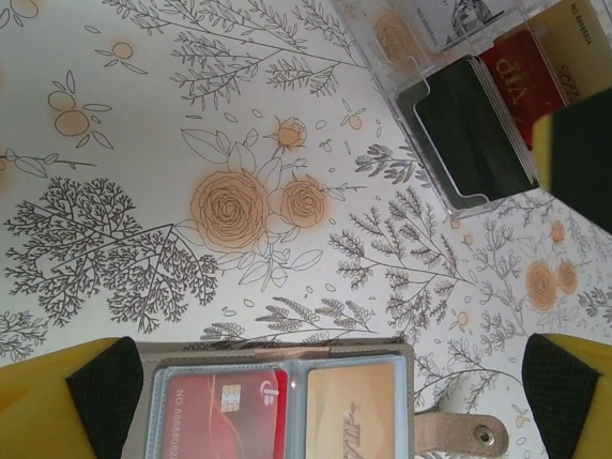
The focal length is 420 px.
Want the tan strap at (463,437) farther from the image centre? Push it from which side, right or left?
left
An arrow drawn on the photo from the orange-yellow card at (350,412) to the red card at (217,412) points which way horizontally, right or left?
left
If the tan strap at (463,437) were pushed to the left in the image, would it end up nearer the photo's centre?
yes
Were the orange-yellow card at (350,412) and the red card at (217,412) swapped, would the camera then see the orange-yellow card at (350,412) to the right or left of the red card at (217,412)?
left
